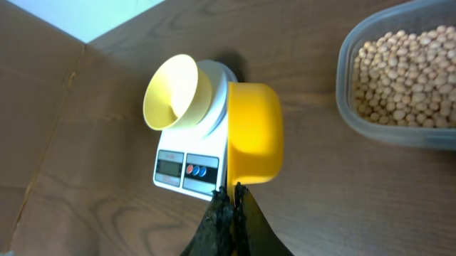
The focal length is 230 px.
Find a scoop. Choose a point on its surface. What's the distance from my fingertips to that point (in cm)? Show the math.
Where the fingertips would meet: at (225, 211), depth ~ 9.5 cm
Scoop: at (255, 124), depth ~ 10.2 cm
Forward = object depth - fingertip depth = 10.2 - 9.5 = 0.7 cm
Right of the fingertips ~ 1.3 cm
Down from the fingertips ~ -3.6 cm
Total distance = sqrt(forward**2 + right**2 + down**2) = sqrt(0.7**2 + 1.3**2 + (-3.6)**2) = 3.9 cm
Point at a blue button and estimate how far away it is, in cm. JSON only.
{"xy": [203, 168], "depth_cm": 34.1}
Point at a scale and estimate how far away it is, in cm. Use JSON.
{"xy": [190, 159], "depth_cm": 36.0}
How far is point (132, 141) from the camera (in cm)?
51.6
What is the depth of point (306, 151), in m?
0.278
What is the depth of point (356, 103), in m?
0.202
